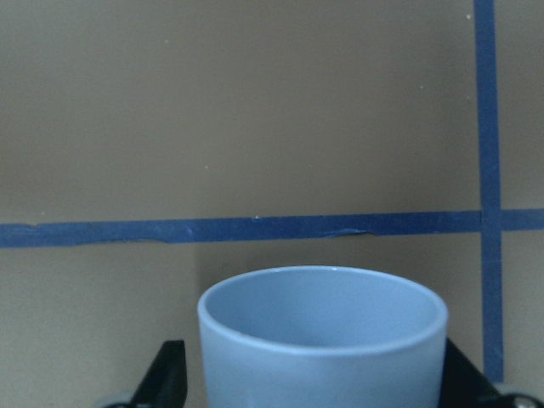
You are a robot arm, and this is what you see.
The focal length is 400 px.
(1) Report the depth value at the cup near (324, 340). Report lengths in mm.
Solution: Roughly 161 mm
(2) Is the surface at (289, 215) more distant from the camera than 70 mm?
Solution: Yes
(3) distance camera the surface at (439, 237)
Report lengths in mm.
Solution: Roughly 178 mm
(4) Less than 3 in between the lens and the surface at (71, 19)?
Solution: No
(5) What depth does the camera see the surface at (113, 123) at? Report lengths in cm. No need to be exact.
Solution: Roughly 16 cm
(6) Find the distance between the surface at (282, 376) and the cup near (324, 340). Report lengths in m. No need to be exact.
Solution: Roughly 0.06 m
